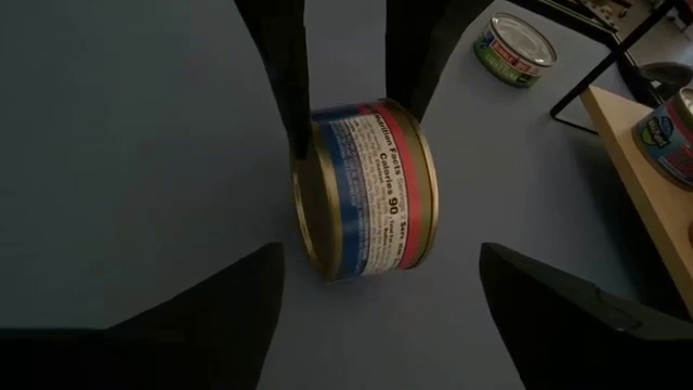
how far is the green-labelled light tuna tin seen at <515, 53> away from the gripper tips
around 33.5cm
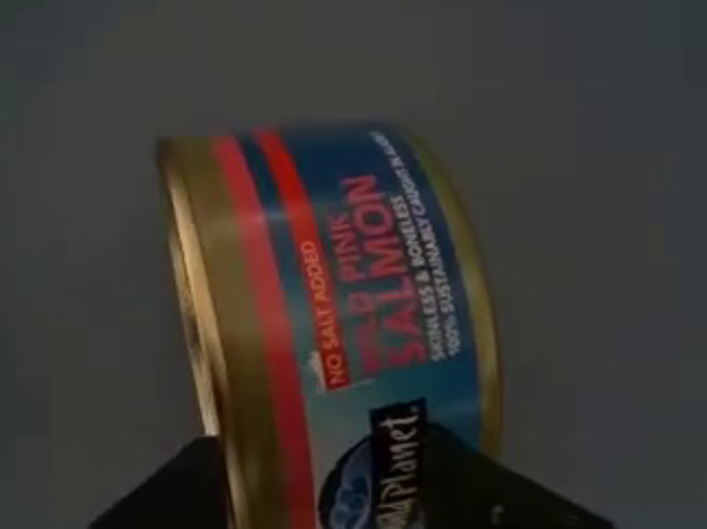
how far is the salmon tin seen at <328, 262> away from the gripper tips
around 3.2cm
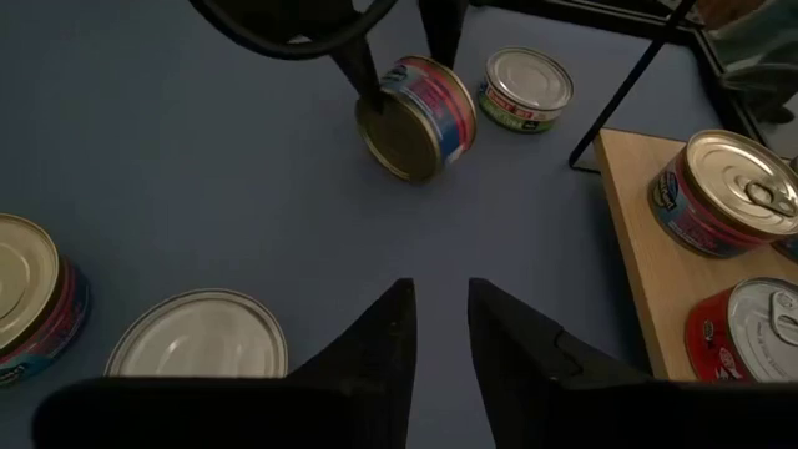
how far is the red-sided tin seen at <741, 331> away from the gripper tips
around 20.8cm
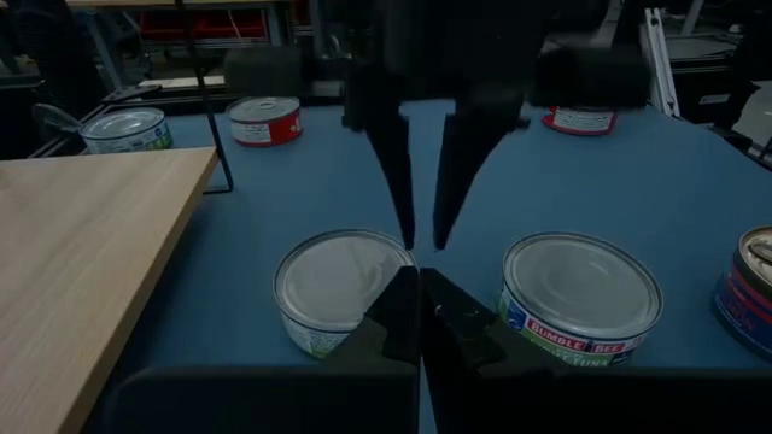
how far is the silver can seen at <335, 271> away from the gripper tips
around 12.9cm
